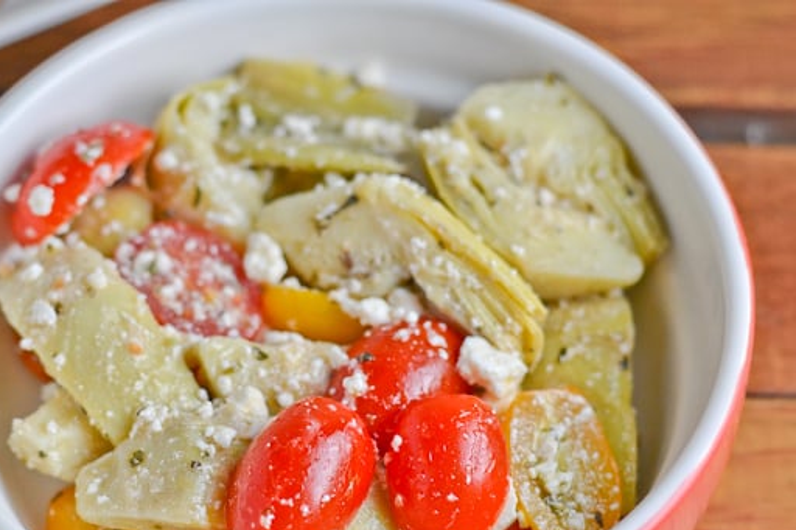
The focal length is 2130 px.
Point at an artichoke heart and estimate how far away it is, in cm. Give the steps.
Location: (403, 255)
Endpoints: (272, 202), (543, 317)
Size in pixels = sqrt((543 - 272)**2 + (317 - 202)**2) = 294 px
Physical size ~ 4.7 cm
Distance = focal length * physical size / size in pixels = 2130 * 4.7 / 294 = 34.1 cm
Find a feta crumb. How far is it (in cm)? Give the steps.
Location: (492, 370)
Endpoints: (462, 342), (516, 392)
Size in pixels = sqrt((516 - 462)**2 + (392 - 342)**2) = 74 px
Physical size ~ 1.1 cm
Distance = focal length * physical size / size in pixels = 2130 * 1.1 / 74 = 31.7 cm
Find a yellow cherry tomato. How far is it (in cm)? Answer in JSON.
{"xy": [562, 468], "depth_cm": 31.9}
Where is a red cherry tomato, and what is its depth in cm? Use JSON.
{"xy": [300, 484], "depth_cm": 30.2}
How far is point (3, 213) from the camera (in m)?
0.353
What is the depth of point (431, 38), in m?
0.375
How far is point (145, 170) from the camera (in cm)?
36.1
